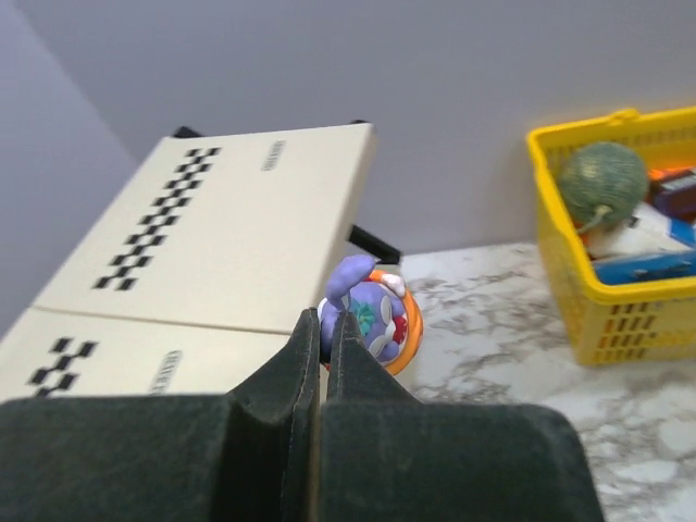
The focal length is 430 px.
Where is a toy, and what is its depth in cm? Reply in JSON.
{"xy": [603, 182], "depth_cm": 58.4}
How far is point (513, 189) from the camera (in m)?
0.743
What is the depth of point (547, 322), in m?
0.704
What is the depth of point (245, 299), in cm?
30.2
